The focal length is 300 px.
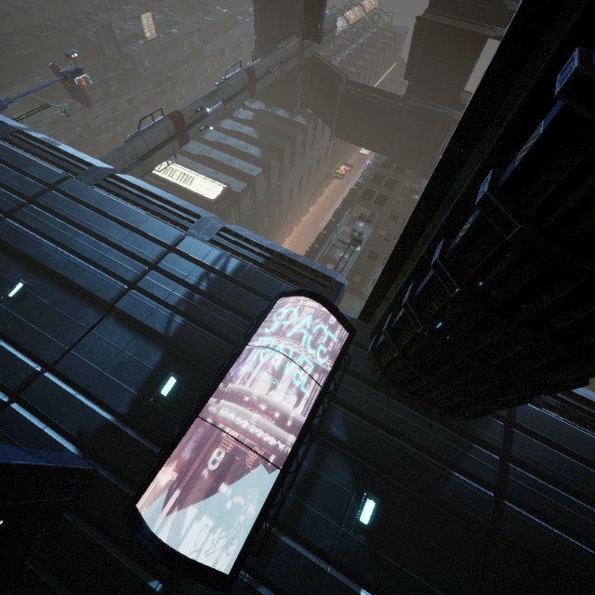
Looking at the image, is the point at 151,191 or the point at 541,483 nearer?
the point at 541,483

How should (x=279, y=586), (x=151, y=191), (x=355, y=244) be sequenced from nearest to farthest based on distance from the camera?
(x=279, y=586), (x=151, y=191), (x=355, y=244)

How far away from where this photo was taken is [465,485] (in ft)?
24.4

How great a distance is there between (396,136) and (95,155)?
42368 mm

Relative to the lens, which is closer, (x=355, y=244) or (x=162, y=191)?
(x=162, y=191)

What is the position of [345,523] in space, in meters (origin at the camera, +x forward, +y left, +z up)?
(7.03, -1.13, -5.35)

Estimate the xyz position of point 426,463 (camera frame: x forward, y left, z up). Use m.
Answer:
(7.64, -3.31, -4.26)

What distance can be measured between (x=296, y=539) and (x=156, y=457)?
3.84 m

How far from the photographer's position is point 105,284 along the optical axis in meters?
9.73

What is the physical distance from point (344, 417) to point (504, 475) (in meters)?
4.29

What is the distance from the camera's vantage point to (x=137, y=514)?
610cm

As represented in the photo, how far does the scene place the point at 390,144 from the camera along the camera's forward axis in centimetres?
3105

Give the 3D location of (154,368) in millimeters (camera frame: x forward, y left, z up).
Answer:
(8617, 4134, -2060)

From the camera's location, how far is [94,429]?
751cm

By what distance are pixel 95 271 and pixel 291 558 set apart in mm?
9978

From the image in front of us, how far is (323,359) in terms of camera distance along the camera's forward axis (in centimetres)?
906

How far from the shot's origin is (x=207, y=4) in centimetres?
6134

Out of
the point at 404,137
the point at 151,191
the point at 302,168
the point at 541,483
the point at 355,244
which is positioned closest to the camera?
the point at 541,483

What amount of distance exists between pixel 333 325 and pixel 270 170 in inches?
1134

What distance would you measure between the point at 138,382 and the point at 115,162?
15.4 m

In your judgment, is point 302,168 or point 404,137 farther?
point 302,168

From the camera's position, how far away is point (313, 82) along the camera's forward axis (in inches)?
1291

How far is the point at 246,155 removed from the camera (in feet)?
110
